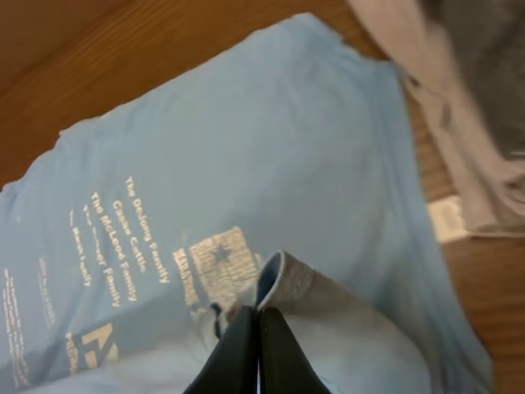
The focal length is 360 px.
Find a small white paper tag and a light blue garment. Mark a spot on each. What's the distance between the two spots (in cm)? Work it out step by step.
Small white paper tag: pixel (446, 208), depth ≈ 23.1 cm
Light blue garment: pixel (252, 163), depth ≈ 29.8 cm
Gap across the image ≈ 13.3 cm
Depth gap = 29.8 - 23.1 = 6.7 cm
Total distance = sqrt(gap across the image^2 + depth gap^2) = sqrt(13.3^2 + 6.7^2) = 14.9 cm
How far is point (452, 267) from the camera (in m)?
0.23
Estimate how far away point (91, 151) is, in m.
0.39
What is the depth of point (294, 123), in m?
0.29
